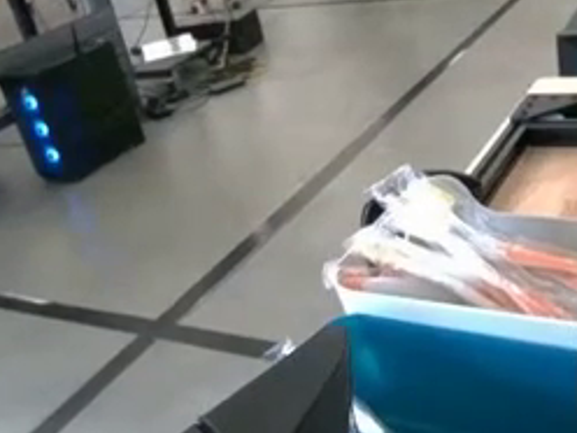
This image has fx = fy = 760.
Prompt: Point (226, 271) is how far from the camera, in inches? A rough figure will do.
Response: about 97 inches

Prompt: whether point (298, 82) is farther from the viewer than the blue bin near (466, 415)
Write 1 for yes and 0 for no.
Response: 1

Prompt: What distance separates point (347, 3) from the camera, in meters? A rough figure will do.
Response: about 5.31 meters

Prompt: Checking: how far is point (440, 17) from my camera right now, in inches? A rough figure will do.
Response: about 179 inches

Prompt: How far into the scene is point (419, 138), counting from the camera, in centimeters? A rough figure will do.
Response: about 303 centimeters

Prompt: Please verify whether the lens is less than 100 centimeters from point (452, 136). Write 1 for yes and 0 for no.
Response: 0

